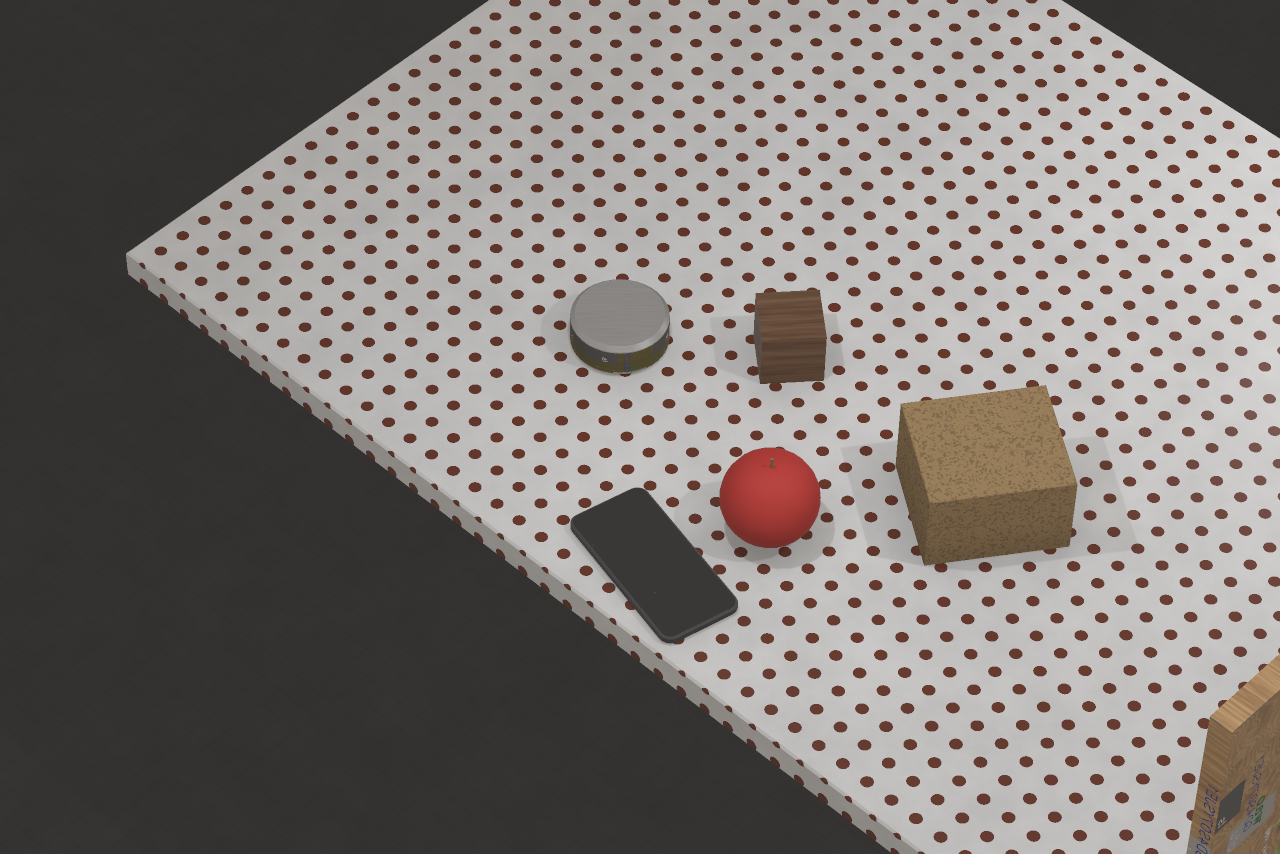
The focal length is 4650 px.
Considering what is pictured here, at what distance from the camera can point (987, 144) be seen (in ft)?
13.593

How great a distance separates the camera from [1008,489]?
377.1cm

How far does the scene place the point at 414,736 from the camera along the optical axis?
465.4 cm

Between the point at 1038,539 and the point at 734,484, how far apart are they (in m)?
0.256

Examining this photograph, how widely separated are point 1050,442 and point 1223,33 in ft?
5.367

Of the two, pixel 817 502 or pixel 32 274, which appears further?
pixel 32 274

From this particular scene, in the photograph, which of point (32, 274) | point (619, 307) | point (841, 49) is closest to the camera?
point (619, 307)

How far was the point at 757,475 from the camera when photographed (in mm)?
3784

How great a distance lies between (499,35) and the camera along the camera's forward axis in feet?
13.866

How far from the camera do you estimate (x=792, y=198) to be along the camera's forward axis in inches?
161.25

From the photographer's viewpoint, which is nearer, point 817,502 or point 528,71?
point 817,502

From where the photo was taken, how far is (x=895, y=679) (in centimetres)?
374.2

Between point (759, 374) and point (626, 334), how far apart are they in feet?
0.388

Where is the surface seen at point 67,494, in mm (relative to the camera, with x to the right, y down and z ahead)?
(-598, 70, 4857)

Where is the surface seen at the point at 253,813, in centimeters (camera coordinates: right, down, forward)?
(-38.1, 38.1, 458.8)

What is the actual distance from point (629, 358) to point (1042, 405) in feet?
1.176

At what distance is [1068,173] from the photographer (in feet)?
13.519
